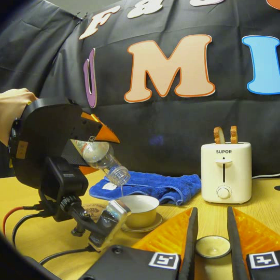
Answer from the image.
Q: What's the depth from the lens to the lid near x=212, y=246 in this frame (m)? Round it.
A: The z-distance from the camera to the lid near x=212, y=246 is 0.09 meters.
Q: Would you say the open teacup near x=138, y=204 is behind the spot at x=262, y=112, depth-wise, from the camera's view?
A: no
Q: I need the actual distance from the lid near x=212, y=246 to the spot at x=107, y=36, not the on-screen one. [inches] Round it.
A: Taking depth into account, the lid near x=212, y=246 and the spot at x=107, y=36 are 43 inches apart.
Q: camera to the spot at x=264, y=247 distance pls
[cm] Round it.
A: The depth of the spot at x=264, y=247 is 6 centimeters.
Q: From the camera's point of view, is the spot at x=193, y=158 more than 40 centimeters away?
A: yes
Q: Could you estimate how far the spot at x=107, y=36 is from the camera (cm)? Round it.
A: Measured from the camera, the spot at x=107, y=36 is 81 centimeters away.
